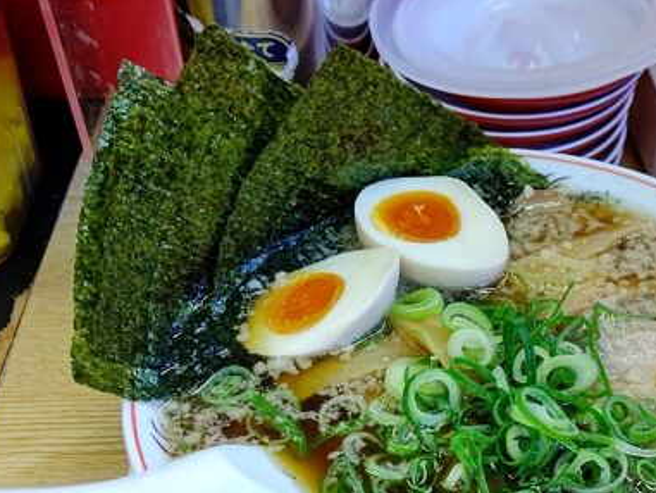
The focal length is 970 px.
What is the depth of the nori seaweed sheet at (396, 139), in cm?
32.3
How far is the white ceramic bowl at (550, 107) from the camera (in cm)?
37.8
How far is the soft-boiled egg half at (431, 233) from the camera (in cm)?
32.4
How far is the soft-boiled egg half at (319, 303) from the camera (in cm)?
30.7
